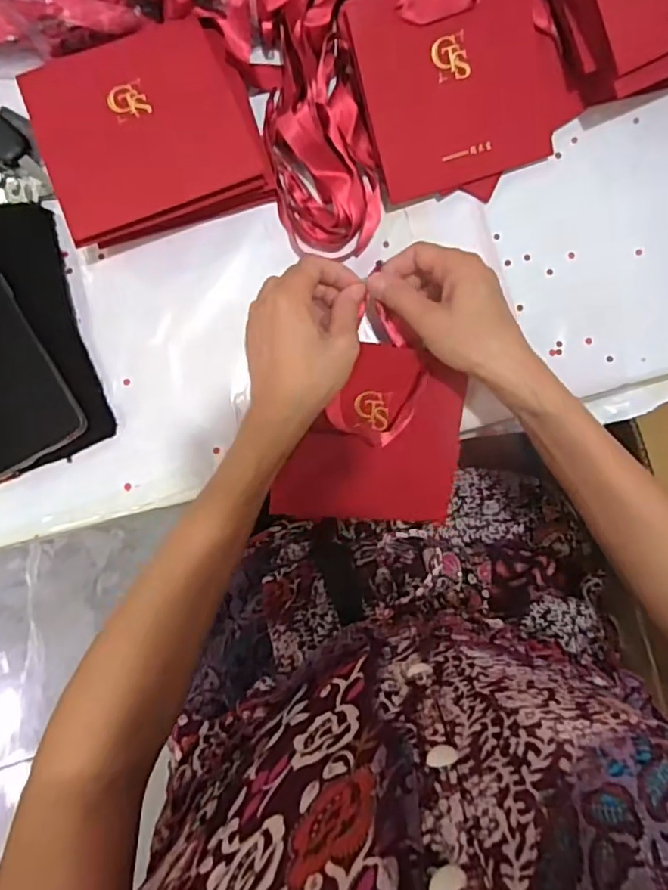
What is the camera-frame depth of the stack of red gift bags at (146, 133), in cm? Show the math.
Edge pixels: (45, 166), (250, 101)
Physical size parallel to the image plane ~ 15.9 cm
Size in pixels = sqrt((250 - 45)**2 + (166 - 101)**2) = 215 px
Focal length ~ 590 px
Distance = focal length * physical size / size in pixels = 590 * 15.9 / 215 = 43.6 cm
